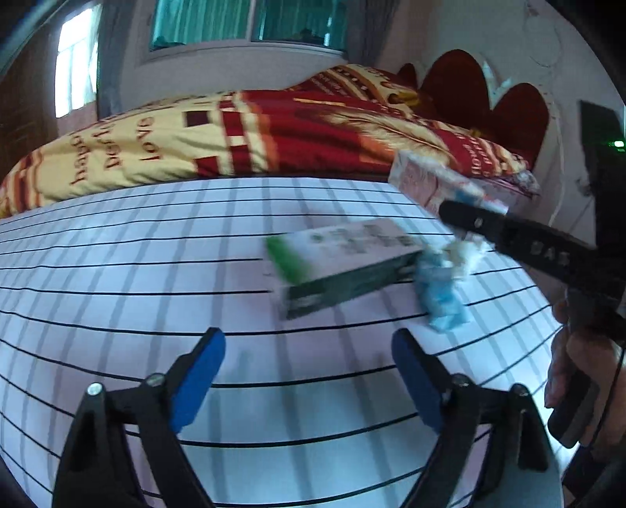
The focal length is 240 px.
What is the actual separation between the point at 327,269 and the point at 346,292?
0.03 metres

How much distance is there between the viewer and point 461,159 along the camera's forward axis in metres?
0.47

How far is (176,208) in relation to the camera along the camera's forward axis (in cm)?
27.4

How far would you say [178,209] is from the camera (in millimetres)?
271

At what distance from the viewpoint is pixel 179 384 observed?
0.228ft

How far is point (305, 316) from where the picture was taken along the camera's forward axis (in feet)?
0.58

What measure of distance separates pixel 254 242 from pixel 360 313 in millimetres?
125

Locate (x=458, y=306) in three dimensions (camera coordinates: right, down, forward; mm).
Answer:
(129, 34, 169)

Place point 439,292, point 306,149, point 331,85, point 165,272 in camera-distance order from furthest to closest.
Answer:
1. point 331,85
2. point 306,149
3. point 165,272
4. point 439,292

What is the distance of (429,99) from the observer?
1027mm

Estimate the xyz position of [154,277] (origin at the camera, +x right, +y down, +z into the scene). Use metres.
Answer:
(-0.137, 0.010, 0.186)

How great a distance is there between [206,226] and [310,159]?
238 mm

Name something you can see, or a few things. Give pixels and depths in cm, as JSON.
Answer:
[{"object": "crumpled blue mask", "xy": [442, 297], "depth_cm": 16.5}, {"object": "checked tablecloth", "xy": [117, 274], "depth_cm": 18.1}, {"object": "white tissue", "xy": [470, 250], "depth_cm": 20.2}]

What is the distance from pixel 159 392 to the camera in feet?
0.21

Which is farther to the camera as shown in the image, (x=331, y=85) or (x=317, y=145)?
(x=331, y=85)

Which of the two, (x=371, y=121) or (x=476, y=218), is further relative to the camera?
(x=371, y=121)

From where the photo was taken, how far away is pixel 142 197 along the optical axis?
29.0cm

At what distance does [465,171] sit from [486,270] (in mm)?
394
